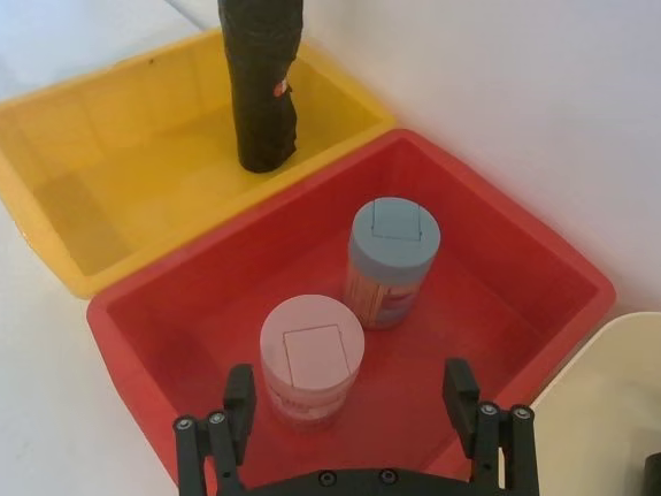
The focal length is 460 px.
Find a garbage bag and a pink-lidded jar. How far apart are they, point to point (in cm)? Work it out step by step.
Garbage bag: at (262, 29), depth ≈ 27.6 cm
Pink-lidded jar: at (310, 344), depth ≈ 21.5 cm
Offset across the image ≈ 18.6 cm
Depth offset = 27.6 − 21.5 = 6.1 cm
Straight-line distance = √(offset across the image² + depth offset²) = √(18.6² + 6.1²) = 19.6 cm
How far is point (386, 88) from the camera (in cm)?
35.1
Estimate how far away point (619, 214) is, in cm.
26.7
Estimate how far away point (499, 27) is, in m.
0.262
